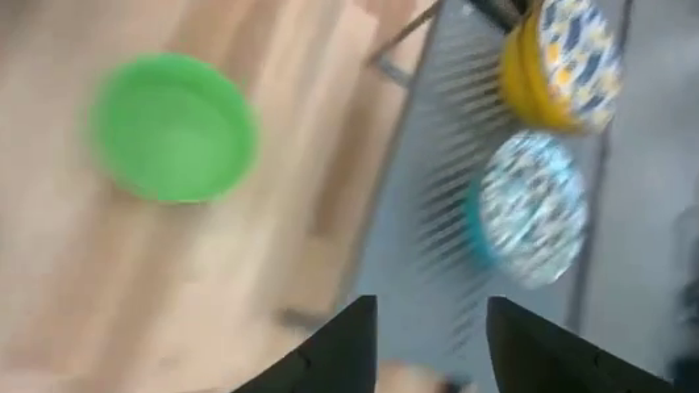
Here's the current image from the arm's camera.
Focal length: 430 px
If this photo were rotated 90 degrees clockwise, would the green bowl @ <171, 122> end up nearer the bottom or top?
top

To move the blue-and-white patterned mini bowl @ <528, 209> toward the middle of the image, do I slide it right or left?
left

